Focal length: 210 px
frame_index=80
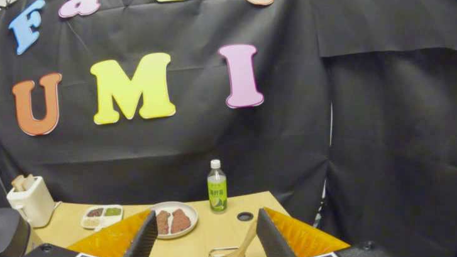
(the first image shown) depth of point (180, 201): 83 cm.
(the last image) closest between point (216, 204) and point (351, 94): Point (216, 204).
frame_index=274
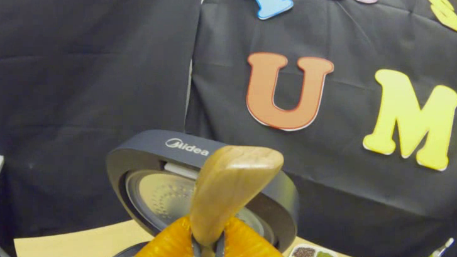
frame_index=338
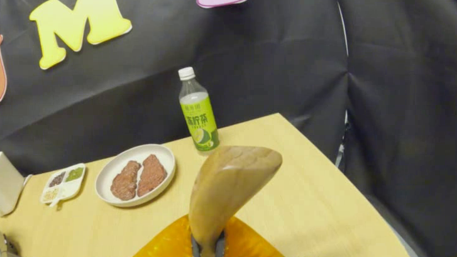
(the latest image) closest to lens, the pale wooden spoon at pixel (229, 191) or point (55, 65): The pale wooden spoon at pixel (229, 191).
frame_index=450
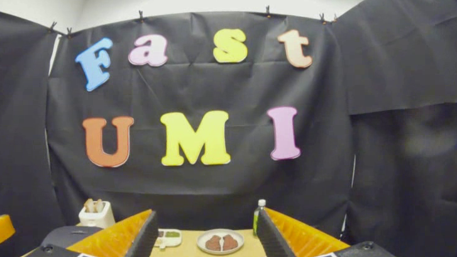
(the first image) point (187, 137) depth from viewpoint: 82 cm.
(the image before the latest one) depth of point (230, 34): 57 cm.
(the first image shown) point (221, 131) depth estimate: 85 cm.
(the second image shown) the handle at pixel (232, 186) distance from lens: 9 cm.
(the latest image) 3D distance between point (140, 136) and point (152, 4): 130 cm.
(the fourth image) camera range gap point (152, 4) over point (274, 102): 21 cm.
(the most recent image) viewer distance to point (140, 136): 99 cm.
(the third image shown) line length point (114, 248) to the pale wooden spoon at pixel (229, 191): 32 cm.
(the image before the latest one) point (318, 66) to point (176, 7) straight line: 54 cm.
